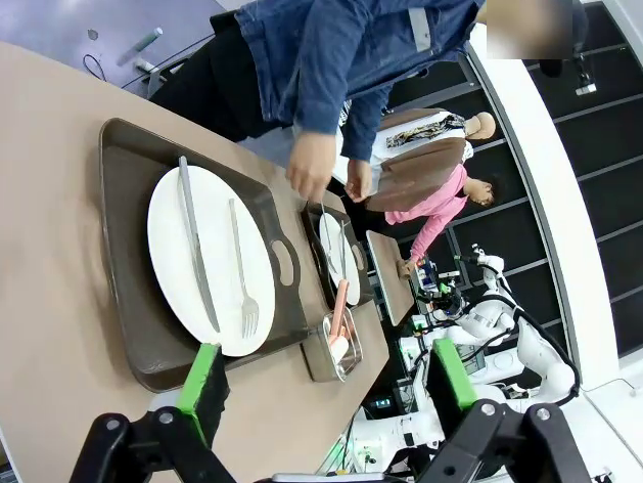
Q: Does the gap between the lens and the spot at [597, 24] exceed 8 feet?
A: yes
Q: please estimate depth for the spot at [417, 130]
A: approx. 6.8 feet
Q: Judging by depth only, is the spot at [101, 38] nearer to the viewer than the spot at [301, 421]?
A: no
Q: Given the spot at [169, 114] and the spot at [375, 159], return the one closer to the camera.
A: the spot at [169, 114]
